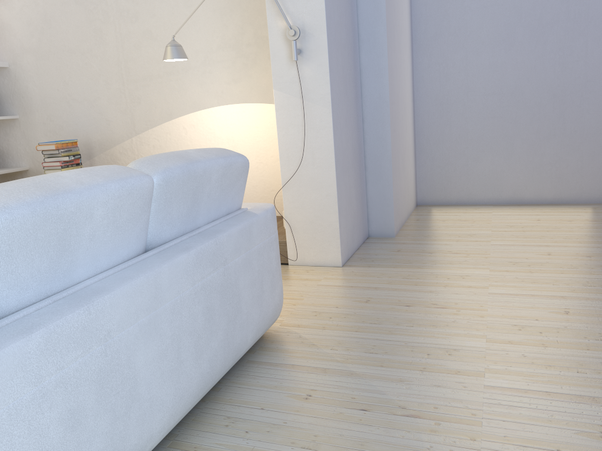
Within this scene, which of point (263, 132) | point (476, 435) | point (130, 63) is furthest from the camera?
point (130, 63)

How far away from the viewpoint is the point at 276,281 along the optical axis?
222 centimetres

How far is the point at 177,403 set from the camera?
1.55 meters

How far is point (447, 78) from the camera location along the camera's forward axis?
450 cm

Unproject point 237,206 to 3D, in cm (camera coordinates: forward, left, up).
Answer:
(217, 26, 8)

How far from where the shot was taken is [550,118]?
4.30m

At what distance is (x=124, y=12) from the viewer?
409 cm

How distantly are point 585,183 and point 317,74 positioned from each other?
269 cm

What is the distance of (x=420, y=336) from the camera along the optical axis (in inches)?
85.9

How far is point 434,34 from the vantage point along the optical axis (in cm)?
445

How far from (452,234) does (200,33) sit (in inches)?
93.9

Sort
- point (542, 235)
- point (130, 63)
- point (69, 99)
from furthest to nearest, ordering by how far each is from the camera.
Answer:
point (69, 99) > point (130, 63) > point (542, 235)

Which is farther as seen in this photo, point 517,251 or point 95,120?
point 95,120

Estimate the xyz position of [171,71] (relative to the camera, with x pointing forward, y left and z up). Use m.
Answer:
(4.06, 1.01, 1.20)

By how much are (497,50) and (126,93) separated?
3072mm

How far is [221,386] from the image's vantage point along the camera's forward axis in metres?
1.91

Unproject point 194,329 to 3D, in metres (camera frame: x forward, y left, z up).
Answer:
(1.63, 0.33, -0.32)

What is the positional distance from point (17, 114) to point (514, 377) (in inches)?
183

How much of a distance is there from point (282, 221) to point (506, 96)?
220cm

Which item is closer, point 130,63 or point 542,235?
point 542,235

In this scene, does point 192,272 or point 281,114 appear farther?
point 281,114

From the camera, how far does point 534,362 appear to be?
1.90m

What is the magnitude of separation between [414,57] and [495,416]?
3.61 m
